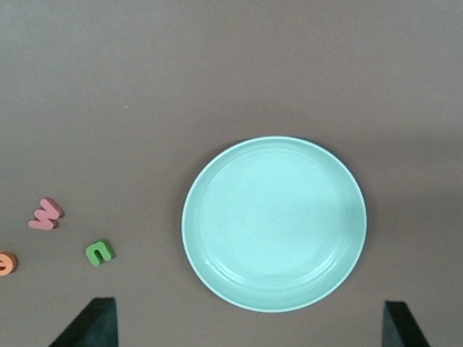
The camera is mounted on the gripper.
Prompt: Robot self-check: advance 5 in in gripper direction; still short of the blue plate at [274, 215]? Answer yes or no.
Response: Yes.

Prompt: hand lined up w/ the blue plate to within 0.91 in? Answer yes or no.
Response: No.

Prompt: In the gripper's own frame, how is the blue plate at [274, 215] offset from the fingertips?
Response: Right 0.1 in, down 2.2 in, forward 13.3 in.

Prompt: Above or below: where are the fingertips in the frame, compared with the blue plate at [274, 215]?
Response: Below.

